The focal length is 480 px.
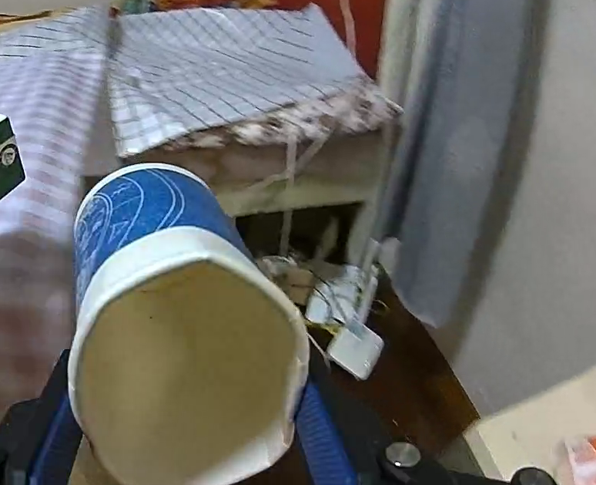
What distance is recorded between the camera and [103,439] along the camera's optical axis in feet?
0.319

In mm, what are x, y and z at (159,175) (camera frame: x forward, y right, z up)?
(133, -40, 20)

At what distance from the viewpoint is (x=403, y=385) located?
3.629 feet

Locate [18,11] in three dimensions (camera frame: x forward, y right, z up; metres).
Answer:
(1.852, -1.335, 1.186)

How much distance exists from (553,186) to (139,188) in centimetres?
79.0

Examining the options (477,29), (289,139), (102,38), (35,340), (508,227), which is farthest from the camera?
(102,38)

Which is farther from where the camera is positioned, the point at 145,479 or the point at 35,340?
the point at 35,340

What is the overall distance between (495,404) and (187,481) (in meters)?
0.966

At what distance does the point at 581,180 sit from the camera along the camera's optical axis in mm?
673

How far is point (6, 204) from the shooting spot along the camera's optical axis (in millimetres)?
253

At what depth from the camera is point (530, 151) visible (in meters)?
0.776

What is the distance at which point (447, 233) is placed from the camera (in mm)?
770

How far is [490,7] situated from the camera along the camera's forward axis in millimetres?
594

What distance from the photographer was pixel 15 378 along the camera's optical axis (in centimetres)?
21.5

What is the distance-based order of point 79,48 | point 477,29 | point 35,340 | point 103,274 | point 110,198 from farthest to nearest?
point 79,48 > point 477,29 > point 35,340 > point 110,198 > point 103,274

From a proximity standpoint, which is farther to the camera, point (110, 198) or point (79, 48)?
point (79, 48)

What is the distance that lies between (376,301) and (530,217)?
0.611m

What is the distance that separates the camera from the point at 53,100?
0.410 metres

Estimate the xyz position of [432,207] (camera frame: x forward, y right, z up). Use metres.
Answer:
(0.784, 0.232, 0.057)

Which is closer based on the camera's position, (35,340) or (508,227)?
(35,340)

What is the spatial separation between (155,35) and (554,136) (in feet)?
4.355

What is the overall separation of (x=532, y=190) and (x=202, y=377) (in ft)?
2.699

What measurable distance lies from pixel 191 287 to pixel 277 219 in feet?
3.912
